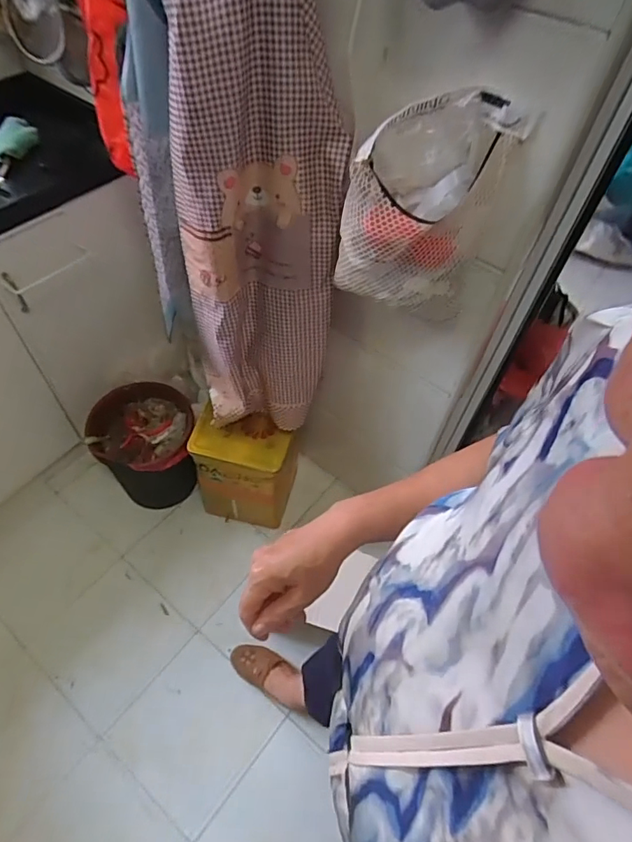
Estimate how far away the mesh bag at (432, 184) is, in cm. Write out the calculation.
Edge pixels: (475, 87), (376, 301)
Real size: about 33.2 cm
Size in the image = sqrt((475 - 376)^2 + (301 - 87)^2) = 236 px
Focal length: about 500 px
Depth = focal length * real size / size in the image = 500 * 33.2 / 236 = 70.3 cm
